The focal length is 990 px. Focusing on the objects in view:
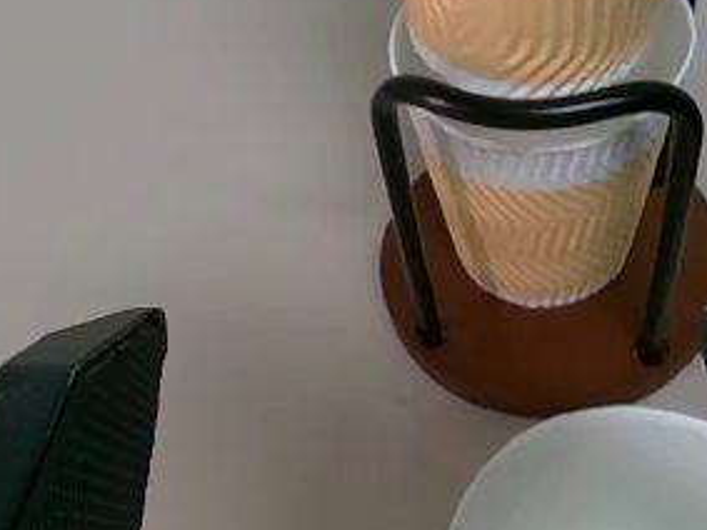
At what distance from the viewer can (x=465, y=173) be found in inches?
9.78

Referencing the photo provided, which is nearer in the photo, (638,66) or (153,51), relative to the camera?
(638,66)

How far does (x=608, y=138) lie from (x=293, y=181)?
6.16 inches

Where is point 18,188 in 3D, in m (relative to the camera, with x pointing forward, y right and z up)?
(0.381, -0.131, 0.030)

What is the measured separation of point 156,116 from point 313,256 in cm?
9.9

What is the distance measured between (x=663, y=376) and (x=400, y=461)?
0.08 m

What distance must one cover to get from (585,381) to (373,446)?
0.07 meters

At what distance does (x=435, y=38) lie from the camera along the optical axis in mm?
215

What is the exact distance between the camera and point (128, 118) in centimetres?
39.0

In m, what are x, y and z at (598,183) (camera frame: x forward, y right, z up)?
(0.242, 0.060, 0.020)

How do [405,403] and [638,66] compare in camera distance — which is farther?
[405,403]

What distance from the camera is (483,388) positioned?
28.9cm

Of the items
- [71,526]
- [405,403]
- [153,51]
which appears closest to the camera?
[71,526]

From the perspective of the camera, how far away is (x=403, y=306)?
1.015 feet

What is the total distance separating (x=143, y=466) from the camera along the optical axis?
0.315 feet

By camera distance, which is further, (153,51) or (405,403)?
(153,51)

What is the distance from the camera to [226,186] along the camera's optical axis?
362 mm

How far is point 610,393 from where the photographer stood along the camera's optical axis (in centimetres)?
28.3

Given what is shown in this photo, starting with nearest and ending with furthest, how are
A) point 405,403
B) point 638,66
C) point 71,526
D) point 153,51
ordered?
point 71,526 < point 638,66 < point 405,403 < point 153,51

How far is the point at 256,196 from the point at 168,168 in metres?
0.04

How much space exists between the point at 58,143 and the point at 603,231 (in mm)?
226

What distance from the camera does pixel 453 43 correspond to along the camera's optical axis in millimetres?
210

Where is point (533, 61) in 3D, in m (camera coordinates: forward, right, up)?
(0.204, 0.037, 0.042)
